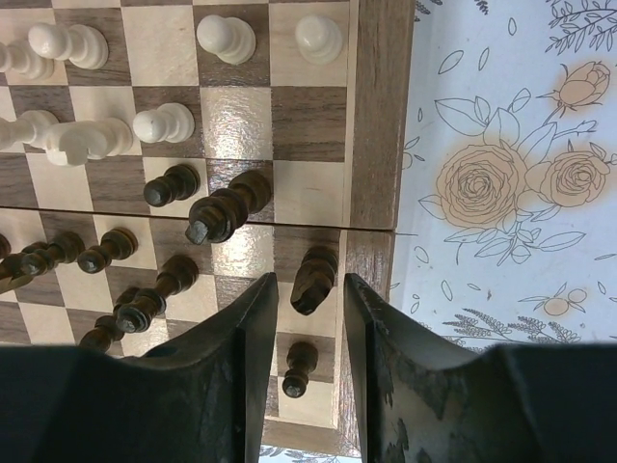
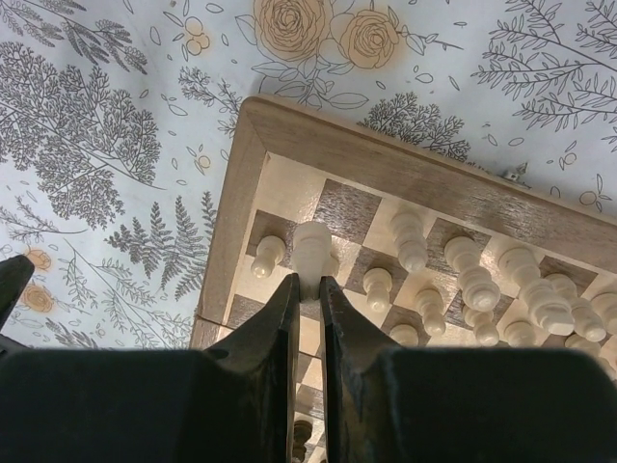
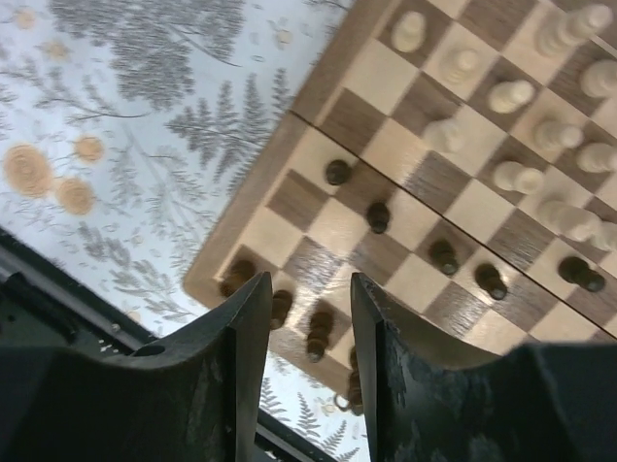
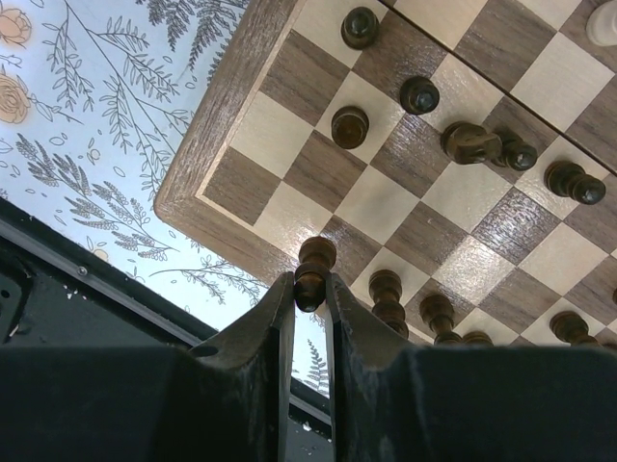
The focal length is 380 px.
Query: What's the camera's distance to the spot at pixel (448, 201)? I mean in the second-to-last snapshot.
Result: Roughly 22.5 cm
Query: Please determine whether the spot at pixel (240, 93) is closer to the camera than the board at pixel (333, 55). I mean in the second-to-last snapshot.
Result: Nope
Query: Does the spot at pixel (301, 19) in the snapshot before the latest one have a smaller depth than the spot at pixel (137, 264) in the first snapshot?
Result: Nope
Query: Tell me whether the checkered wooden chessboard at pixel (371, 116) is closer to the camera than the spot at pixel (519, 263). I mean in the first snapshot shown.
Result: Yep
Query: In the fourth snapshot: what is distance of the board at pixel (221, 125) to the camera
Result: Roughly 18.0 cm
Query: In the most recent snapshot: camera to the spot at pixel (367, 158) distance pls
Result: Roughly 17.8 cm
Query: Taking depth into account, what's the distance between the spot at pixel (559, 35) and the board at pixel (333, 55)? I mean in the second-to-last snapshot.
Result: Roughly 11.1 cm
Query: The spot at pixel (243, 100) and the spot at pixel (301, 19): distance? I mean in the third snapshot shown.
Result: Roughly 6.2 cm
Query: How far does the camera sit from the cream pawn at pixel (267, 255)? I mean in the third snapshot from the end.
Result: Roughly 20.1 cm
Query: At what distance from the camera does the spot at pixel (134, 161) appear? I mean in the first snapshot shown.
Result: Roughly 17.3 cm
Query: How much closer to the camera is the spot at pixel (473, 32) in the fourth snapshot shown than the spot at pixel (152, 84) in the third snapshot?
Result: 10.5 cm
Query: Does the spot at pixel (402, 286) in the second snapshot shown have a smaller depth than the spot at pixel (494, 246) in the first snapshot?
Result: Nope
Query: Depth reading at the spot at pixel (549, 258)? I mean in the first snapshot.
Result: Roughly 18.5 cm
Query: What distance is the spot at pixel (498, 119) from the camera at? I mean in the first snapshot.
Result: Roughly 16.6 cm
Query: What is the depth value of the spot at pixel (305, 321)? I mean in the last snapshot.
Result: Roughly 24.6 cm
